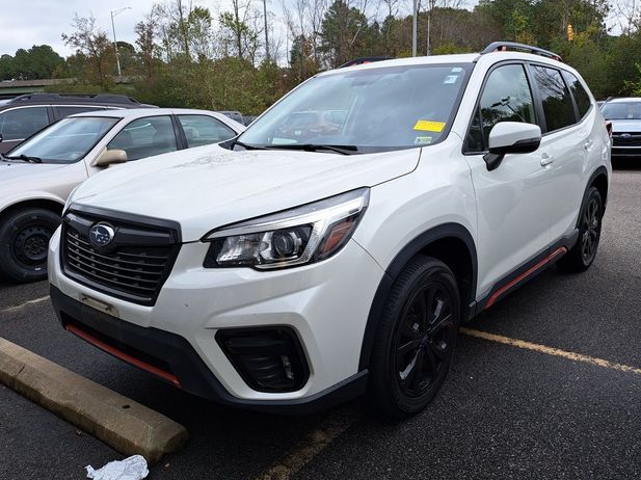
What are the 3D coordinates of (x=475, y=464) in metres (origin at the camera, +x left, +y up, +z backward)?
(-0.67, -0.97, -2.33)

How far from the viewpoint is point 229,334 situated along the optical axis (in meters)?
2.03

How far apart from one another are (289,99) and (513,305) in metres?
2.32

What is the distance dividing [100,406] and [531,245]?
2.74 meters

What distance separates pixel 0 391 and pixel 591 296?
13.7 feet

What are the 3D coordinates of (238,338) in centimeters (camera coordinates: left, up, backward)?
(31, -37, -205)

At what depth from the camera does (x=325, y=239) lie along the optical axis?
81.9 inches

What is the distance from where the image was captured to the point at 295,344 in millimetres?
2037

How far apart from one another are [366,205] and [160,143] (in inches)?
167

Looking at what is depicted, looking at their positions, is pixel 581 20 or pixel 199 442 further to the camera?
pixel 581 20

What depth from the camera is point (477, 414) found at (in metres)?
2.70

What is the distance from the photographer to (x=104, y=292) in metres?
2.33

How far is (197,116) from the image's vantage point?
6308 millimetres

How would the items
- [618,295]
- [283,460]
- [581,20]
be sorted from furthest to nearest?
[581,20]
[618,295]
[283,460]

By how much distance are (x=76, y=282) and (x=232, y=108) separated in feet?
94.7

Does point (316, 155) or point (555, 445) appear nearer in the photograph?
point (555, 445)

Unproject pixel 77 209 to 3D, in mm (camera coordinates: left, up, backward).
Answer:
(1146, 145, -2541)

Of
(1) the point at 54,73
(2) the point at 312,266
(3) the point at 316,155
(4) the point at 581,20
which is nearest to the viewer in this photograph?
(2) the point at 312,266

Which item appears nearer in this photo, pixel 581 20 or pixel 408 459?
pixel 408 459

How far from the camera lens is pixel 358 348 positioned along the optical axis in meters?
2.20

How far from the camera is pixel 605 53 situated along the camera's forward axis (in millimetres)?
33201

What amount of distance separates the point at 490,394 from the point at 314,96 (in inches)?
87.6

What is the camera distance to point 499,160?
9.80 feet
